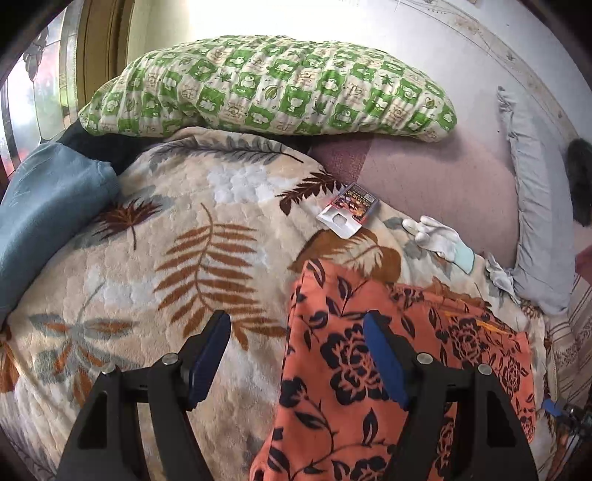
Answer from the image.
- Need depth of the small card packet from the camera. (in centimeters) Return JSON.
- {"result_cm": 32.8}
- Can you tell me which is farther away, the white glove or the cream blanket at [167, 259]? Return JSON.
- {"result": "white glove"}
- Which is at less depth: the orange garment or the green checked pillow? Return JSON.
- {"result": "orange garment"}
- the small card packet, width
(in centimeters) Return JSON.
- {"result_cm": 6.0}
